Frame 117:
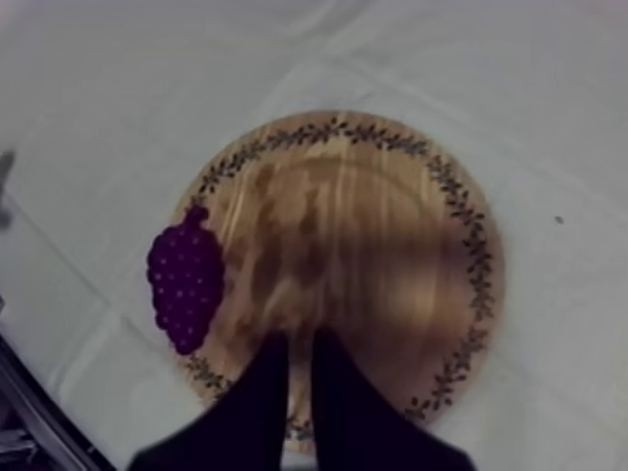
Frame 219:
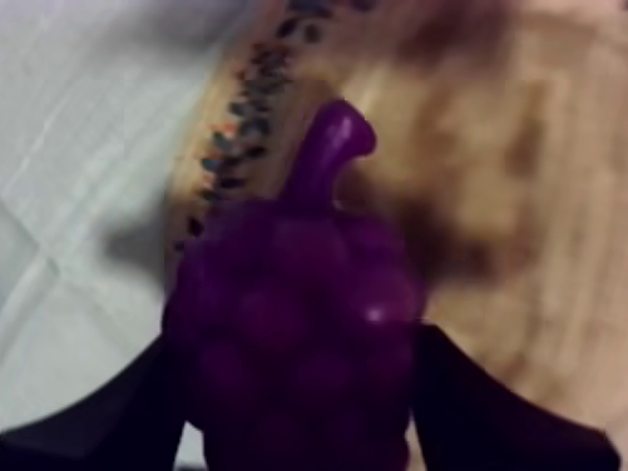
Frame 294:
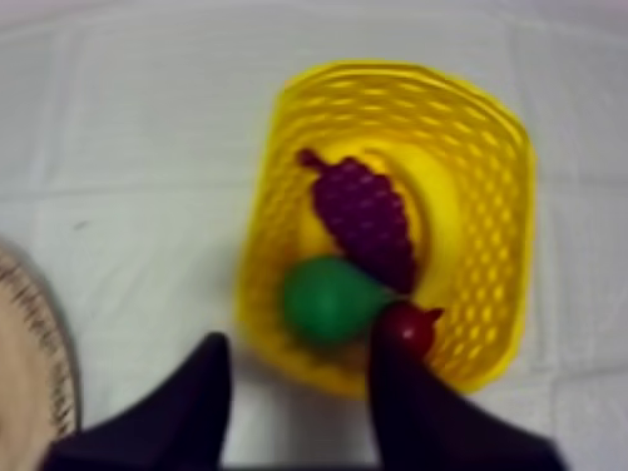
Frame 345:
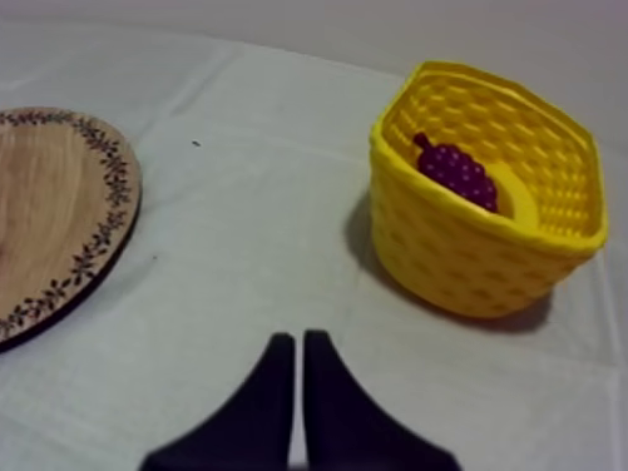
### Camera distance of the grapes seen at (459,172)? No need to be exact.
The camera is 39 cm from the grapes seen at (459,172).

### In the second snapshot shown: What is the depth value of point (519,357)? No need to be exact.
Depth: 20 cm.

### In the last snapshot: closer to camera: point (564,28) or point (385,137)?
That's point (385,137).

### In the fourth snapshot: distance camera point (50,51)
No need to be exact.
Somewhere near 55 cm.

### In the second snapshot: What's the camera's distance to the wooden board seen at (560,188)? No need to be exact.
18 cm from the camera.

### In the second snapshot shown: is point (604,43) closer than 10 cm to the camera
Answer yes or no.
no

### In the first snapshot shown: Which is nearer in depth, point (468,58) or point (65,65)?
It looks like point (468,58) is nearer.

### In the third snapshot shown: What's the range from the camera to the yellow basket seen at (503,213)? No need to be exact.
About 33 cm.

